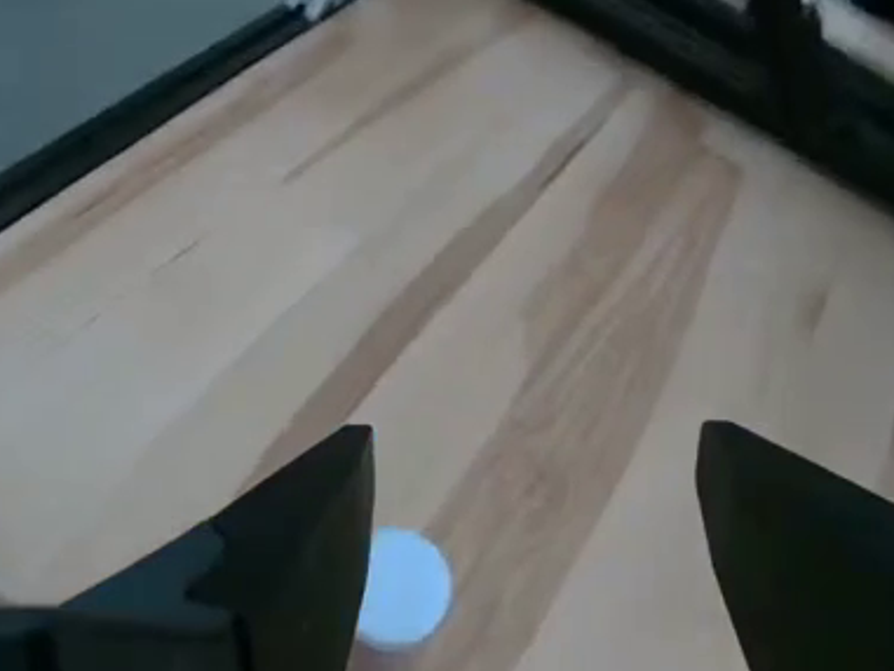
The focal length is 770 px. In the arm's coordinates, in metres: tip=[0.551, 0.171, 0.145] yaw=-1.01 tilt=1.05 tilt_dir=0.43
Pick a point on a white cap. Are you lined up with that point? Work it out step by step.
White cap: at (411, 585)
Where the gripper would land if it went straight down: (413, 626)
Gap right in the picture ≈ -0.001 m
Gap up in the picture ≈ 0.009 m
Picture right, in the arm's axes = (cos(yaw), sin(yaw)) = (cos(-1.01), sin(-1.01)) = (0.532, -0.847)
Picture up, in the arm's axes = (-sin(yaw), cos(yaw)) = (0.847, 0.532)
Move = gap right · picture right + gap up · picture up = -0.001 · (0.532, -0.847) + 0.009 · (0.847, 0.532) = (0.007, 0.006) m
New position = tip + move = (0.551, 0.171) + (0.007, 0.006) = (0.558, 0.177) m
Length of the move = √(0.007² + 0.006²) = 0.009 m
Lined up (within 0.02 m)? 0.009 < 0.02, so yes
